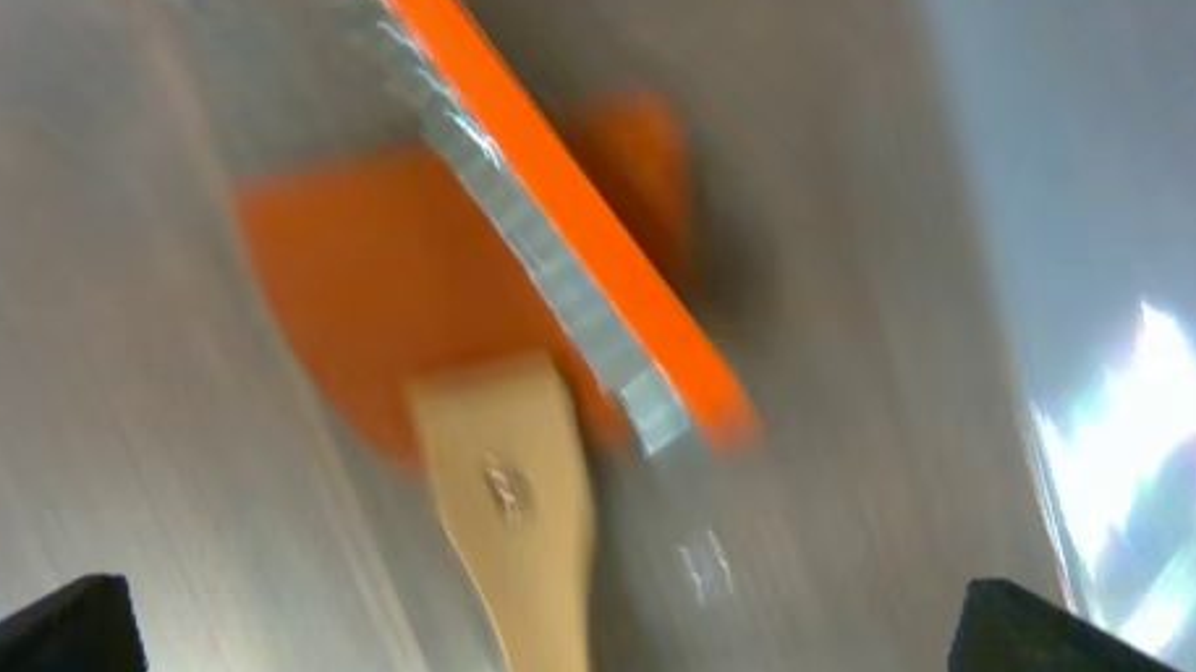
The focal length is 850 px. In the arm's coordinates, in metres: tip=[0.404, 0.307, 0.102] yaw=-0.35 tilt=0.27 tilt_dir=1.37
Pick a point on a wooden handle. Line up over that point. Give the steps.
Wooden handle: at (522, 547)
Where the gripper would land: (555, 396)
Offset right in the picture ≈ -0.007 m
Offset up in the picture ≈ -0.036 m
Picture right, in the arm's axes = (cos(yaw), sin(yaw)) = (cos(-0.35), sin(-0.35)) = (0.939, -0.343)
Picture up, in the arm's axes = (-sin(yaw), cos(yaw)) = (0.343, 0.939)
Move = offset right × picture right + offset up × picture up = -0.007 × (0.939, -0.343) + (-0.036) × (0.343, 0.939) = (-0.019, -0.031) m
Goal = tip + move = (0.404, 0.307) + (-0.019, -0.031) = (0.385, 0.276) m
Length of the move = √((-0.019)² + (-0.031)²) = 0.036 m
Lined up to begin with (within 0.02 m)? 0.036 ≥ 0.02, so no
